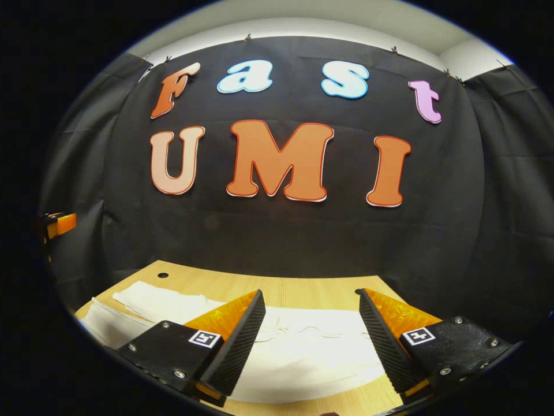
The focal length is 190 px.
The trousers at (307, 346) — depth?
31.6 cm
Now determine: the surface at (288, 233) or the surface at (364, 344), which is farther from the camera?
the surface at (288, 233)
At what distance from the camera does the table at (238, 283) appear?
68.6 cm
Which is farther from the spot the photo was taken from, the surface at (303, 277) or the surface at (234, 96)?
the surface at (303, 277)
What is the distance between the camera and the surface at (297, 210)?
66.4 cm
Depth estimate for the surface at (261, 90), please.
57.0 cm
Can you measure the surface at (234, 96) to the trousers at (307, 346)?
93.3 cm
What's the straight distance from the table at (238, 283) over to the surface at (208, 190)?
42.8 cm
